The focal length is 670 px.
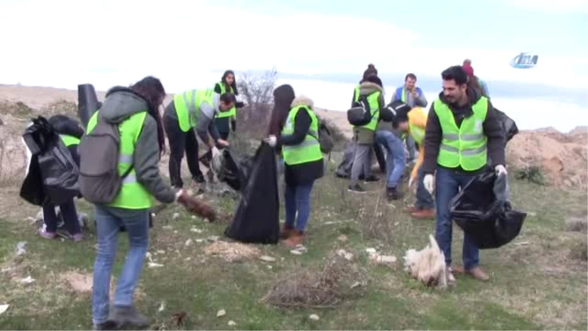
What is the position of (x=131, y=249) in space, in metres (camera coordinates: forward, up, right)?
(4.38, -0.55, -1.06)

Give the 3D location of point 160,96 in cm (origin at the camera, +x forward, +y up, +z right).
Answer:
(443, 46, -88)

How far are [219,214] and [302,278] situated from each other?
253 centimetres

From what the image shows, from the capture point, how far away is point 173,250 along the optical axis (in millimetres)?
6211

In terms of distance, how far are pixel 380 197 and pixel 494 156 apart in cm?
275

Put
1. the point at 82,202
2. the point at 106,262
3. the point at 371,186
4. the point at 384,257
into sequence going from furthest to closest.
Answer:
the point at 371,186 > the point at 82,202 > the point at 384,257 > the point at 106,262

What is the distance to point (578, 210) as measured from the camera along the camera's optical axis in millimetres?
9664

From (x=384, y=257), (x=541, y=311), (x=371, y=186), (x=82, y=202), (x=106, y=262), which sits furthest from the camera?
(x=371, y=186)

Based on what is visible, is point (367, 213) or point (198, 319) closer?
point (198, 319)

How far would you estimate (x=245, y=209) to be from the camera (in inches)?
248

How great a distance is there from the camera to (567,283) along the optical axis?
225 inches

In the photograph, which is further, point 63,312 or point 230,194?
point 230,194

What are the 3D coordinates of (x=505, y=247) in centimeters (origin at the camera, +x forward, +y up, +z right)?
(691, -85, 219)

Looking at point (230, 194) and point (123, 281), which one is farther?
point (230, 194)

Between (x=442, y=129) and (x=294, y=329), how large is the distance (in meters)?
2.02

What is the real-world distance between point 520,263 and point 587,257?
2.10 feet

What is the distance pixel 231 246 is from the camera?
6176 millimetres

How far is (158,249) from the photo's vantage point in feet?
20.4

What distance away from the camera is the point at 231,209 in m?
7.77

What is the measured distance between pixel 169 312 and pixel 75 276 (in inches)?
42.1

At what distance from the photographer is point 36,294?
5027 millimetres

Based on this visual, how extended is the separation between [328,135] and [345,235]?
3.52 feet

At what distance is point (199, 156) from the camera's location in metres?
9.45
